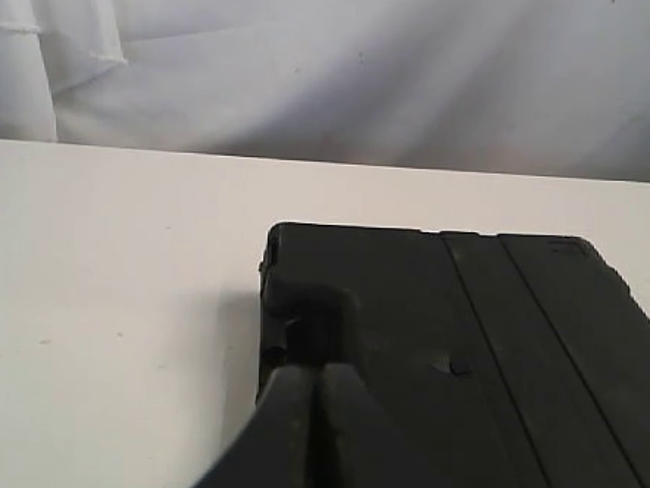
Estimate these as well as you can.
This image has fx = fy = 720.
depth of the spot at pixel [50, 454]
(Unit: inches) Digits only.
13.8
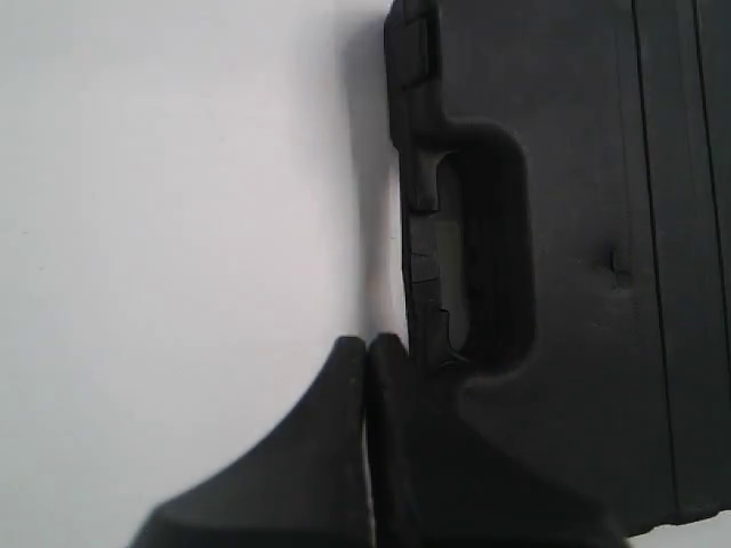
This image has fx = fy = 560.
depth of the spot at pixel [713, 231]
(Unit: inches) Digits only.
11.3
